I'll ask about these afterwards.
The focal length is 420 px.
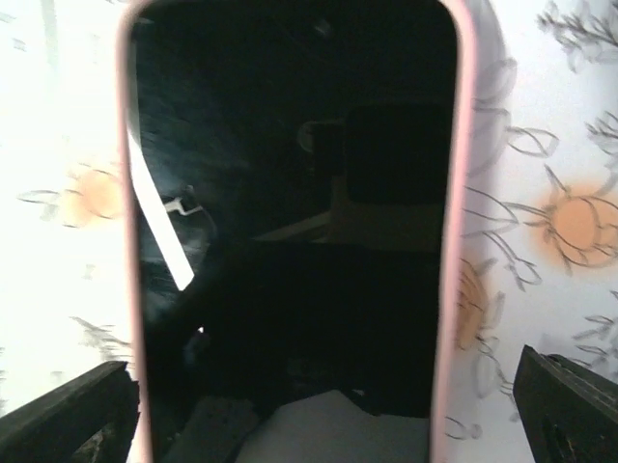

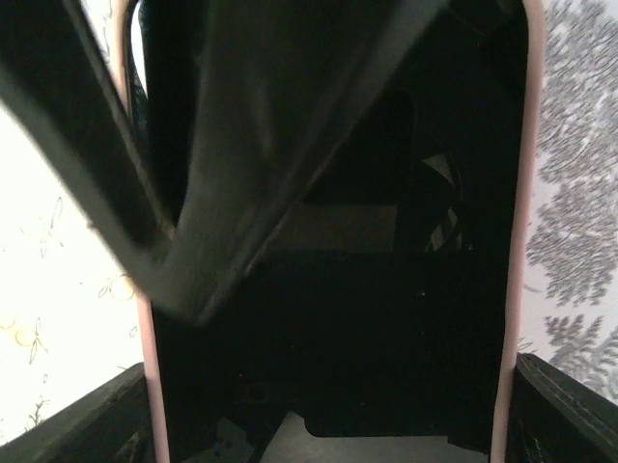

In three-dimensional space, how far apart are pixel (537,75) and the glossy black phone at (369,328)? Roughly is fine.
57 mm or so.
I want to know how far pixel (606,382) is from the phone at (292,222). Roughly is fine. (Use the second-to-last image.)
It comes to 70 mm.
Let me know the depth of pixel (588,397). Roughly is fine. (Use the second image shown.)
About 65 mm from the camera.
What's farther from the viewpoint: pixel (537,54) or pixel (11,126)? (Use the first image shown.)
Pixel (11,126), by depth.
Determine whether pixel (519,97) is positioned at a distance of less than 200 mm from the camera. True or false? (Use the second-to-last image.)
true
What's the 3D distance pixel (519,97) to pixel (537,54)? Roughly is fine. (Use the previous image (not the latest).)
Close to 10 mm.
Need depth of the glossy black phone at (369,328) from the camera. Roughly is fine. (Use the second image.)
Looks like 84 mm.
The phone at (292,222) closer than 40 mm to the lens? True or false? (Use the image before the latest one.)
false
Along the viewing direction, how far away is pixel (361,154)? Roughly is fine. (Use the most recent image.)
Depth: 78 mm.
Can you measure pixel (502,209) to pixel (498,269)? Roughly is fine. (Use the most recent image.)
12 mm or so.
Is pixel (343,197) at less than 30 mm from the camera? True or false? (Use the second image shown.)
false
